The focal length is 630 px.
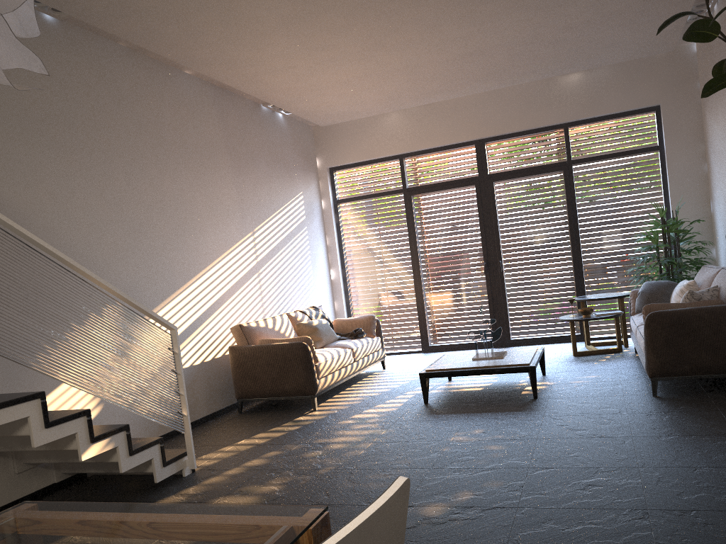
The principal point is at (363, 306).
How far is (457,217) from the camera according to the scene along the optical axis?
896 cm

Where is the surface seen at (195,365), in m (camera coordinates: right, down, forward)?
(-1.64, 0.58, 6.13)

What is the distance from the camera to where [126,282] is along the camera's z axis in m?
5.34

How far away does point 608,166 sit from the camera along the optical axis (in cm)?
822

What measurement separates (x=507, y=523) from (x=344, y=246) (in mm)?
6935

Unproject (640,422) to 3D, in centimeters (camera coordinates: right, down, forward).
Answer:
(194, 81, 438)

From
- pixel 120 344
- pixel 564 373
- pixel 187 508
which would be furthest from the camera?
pixel 564 373

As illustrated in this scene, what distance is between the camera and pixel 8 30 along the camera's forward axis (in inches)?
41.3

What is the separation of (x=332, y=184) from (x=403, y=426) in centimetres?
527

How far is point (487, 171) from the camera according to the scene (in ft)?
28.5

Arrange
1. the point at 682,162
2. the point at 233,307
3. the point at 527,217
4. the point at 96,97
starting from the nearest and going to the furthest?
1. the point at 96,97
2. the point at 233,307
3. the point at 682,162
4. the point at 527,217

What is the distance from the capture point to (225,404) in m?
6.55

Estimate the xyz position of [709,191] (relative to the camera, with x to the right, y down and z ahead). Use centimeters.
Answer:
(425, -141, 770)

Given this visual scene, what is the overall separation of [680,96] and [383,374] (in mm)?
4996

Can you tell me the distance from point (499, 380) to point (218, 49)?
418cm

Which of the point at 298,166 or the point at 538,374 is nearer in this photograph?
the point at 538,374

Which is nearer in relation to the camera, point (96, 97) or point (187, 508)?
point (187, 508)

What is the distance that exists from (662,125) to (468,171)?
249cm

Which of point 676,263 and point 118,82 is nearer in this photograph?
point 118,82

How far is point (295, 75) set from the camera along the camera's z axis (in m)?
6.60

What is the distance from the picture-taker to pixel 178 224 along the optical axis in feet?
20.0

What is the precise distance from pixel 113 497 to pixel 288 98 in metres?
5.00

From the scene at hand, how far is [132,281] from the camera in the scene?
5412mm
